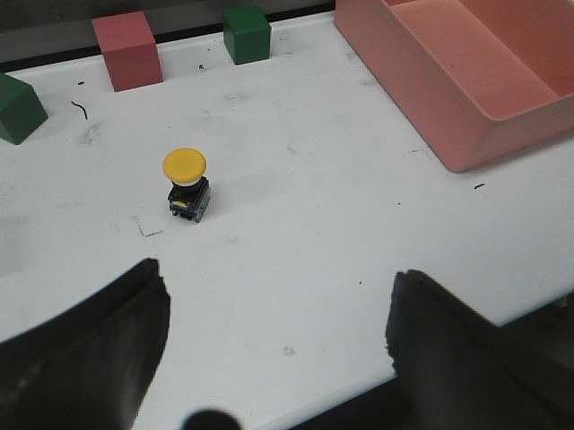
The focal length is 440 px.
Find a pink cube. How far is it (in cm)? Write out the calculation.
Pixel: (126, 40)
Endpoints: (104, 58), (154, 41)
Span in the image = √((154 - 104)² + (58 - 41)²) = 53 px
Physical span ≈ 5.8 cm
Depth = focal length · physical span / span in the image = 440 · 5.8 / 53 = 48.2 cm
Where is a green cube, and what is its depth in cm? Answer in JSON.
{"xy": [246, 26], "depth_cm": 54.5}
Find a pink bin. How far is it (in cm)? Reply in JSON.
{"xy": [477, 71], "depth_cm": 60.7}
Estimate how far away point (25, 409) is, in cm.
6.1
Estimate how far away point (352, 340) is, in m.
0.394
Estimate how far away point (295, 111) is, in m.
0.543
